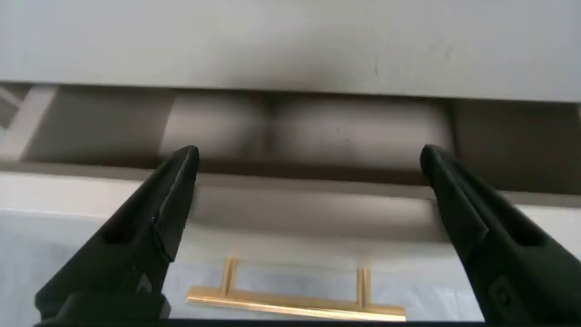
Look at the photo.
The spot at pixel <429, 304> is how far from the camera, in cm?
58.8
